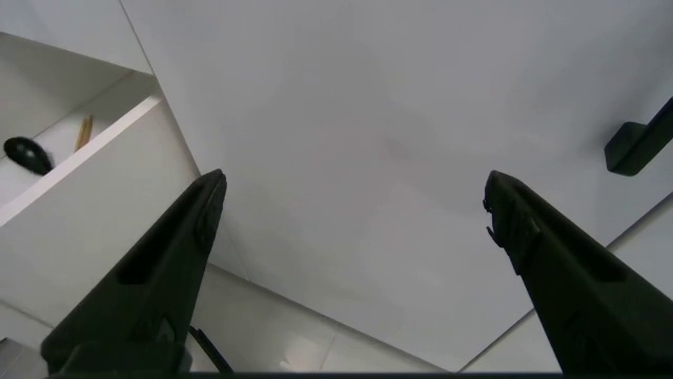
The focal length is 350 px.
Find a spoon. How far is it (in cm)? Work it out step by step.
Position in the image: (25, 155)
Endpoints: (21, 166), (36, 143)
Apparent size = sqrt((36 - 21)**2 + (166 - 143)**2) = 27 px
Actual size ~ 3.9 cm
Distance = focal length * actual size / apparent size = 350 * 3.9 / 27 = 50.6 cm
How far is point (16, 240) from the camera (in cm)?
27.8
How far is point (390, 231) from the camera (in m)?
0.317
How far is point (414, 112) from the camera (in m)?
0.225
